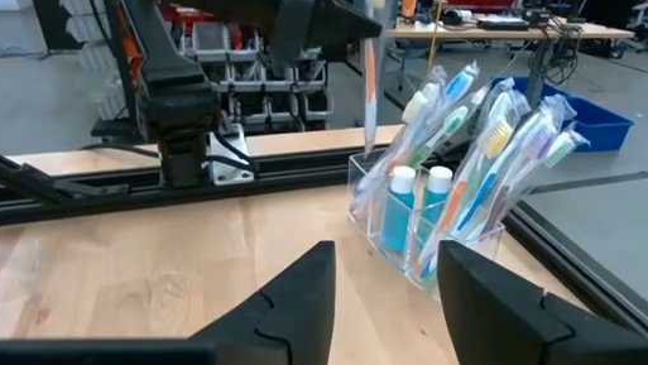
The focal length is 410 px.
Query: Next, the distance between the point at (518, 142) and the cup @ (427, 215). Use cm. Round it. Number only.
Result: 11
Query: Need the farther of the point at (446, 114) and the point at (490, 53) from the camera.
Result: point at (490, 53)
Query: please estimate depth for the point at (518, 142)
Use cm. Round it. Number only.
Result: 34
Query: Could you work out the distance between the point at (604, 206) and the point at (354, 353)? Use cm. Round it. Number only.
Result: 227
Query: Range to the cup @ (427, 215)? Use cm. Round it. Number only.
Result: 39
